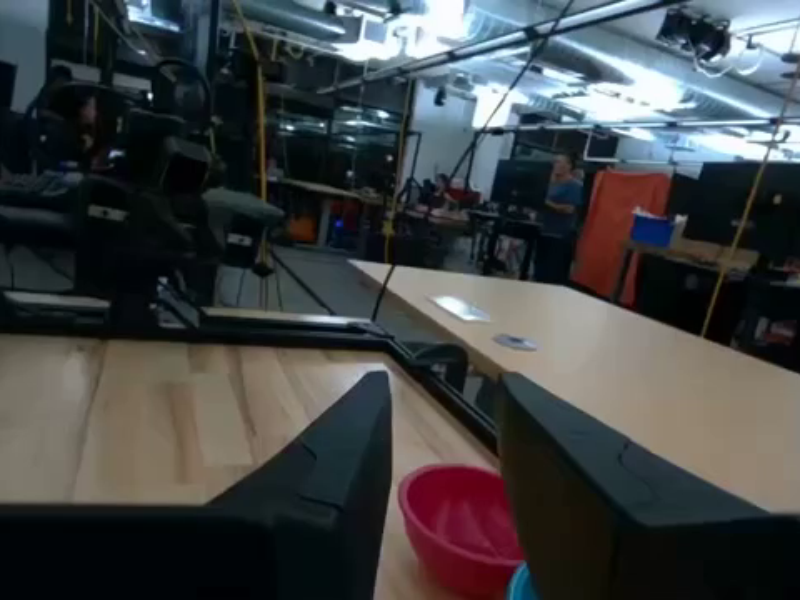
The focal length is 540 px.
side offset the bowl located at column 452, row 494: right by 4 cm
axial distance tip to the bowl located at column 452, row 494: 26 cm
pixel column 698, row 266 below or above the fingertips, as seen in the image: above
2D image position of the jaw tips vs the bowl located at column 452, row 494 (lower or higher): higher
